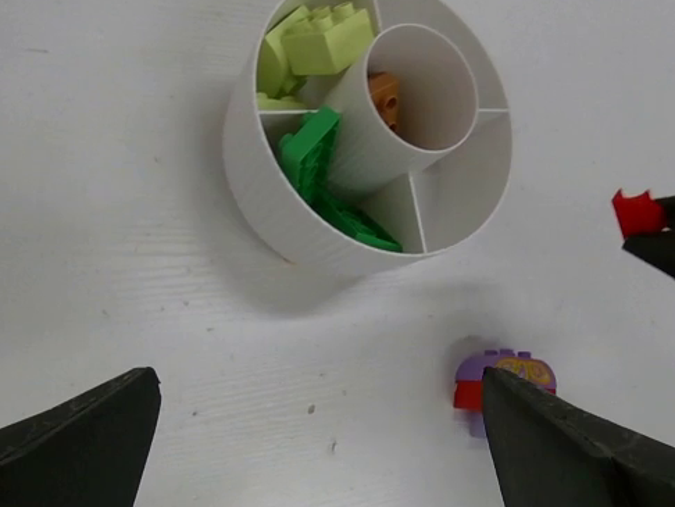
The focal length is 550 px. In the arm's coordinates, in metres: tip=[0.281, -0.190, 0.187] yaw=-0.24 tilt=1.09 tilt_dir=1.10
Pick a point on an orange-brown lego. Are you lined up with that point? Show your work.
Orange-brown lego: pixel (384, 84)
Spot straight below the gripper: (202, 391)
Error right in the picture ≈ 0.069 m
Error up in the picture ≈ 0.152 m
Picture right, in the arm's axes = (cos(yaw), sin(yaw)) = (cos(-0.24), sin(-0.24)) = (0.971, -0.238)
Picture up, in the arm's axes = (-sin(yaw), cos(yaw)) = (0.238, 0.971)
Move = error right · picture right + error up · picture up = 0.069 · (0.971, -0.238) + 0.152 · (0.238, 0.971) = (0.103, 0.131) m
Target = tip + move = (0.281, -0.190) + (0.103, 0.131) = (0.384, -0.059) m
Distance to move = √(0.103² + 0.131²) = 0.167 m
Lined up (within 0.02 m)? 0.167 ≥ 0.02, so no
